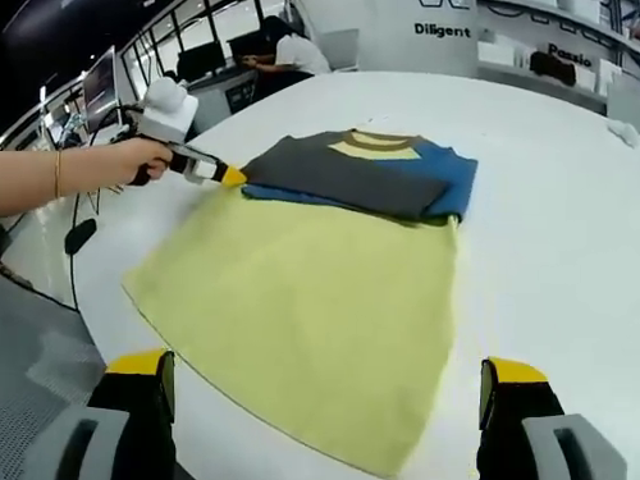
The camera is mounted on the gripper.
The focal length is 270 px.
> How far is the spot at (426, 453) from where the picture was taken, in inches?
4.8 in
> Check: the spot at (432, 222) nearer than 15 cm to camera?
nope
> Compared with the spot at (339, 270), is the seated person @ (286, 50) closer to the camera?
nope
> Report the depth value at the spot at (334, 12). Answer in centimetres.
183.8 cm
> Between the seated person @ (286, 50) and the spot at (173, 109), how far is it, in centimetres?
196.5 cm
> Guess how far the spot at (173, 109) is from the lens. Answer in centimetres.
26.4 cm
